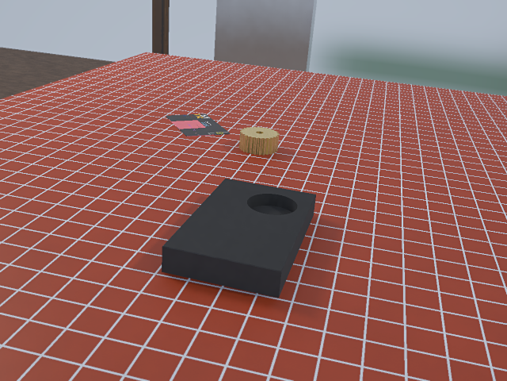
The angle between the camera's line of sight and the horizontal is 23°.
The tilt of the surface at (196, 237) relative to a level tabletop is 0°.
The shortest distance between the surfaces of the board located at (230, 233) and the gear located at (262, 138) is 4.8 in.
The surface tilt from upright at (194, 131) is 90°.
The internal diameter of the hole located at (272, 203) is 1.5 in.
